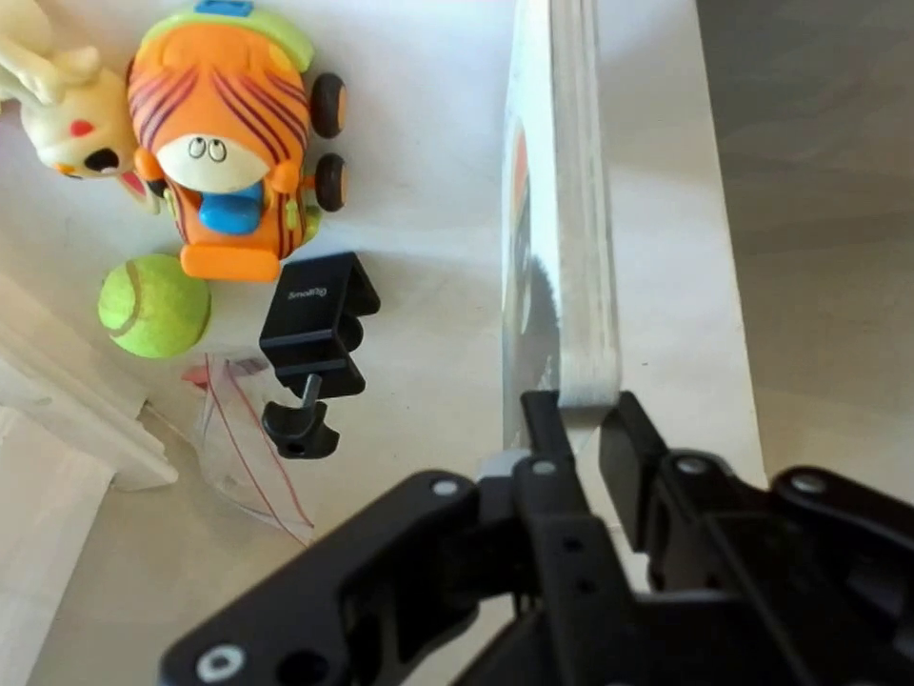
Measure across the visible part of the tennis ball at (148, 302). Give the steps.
Actual span ≈ 6.4 cm
Edge pixels: (112, 271), (195, 343)
Span in the image = √((195 - 112)² + (343 - 271)²) = 110 px
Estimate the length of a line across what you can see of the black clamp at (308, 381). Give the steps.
Actual span ≈ 12.6 cm
Edge pixels: (294, 458), (332, 256)
Span in the image = √((332 - 294)² + (458 - 256)²) = 206 px
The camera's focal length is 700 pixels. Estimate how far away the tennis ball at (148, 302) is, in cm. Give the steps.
Depth = focal length × actual span / span in the image = 700 × 6.4 / 110 = 40.7 cm
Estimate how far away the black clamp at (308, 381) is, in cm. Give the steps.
Depth = focal length × actual span / span in the image = 700 × 12.6 / 206 = 42.8 cm
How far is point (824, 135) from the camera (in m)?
0.936
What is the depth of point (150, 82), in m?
0.292
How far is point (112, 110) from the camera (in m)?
0.323
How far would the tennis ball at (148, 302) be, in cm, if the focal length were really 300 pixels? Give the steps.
Depth = focal length × actual span / span in the image = 300 × 6.4 / 110 = 17.5 cm
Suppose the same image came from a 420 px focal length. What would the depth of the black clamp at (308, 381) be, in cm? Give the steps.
Depth = focal length × actual span / span in the image = 420 × 12.6 / 206 = 25.7 cm
